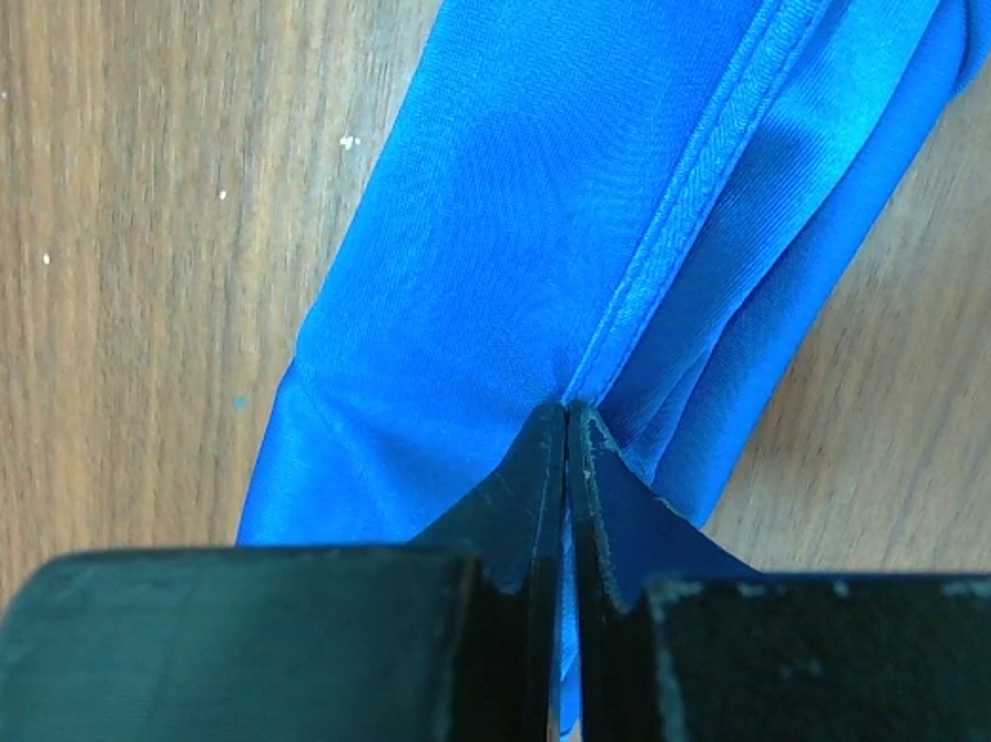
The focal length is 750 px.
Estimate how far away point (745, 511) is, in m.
0.15
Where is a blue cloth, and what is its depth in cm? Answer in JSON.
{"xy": [688, 69], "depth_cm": 12.0}
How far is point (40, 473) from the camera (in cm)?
18.4
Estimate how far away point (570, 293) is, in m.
0.14
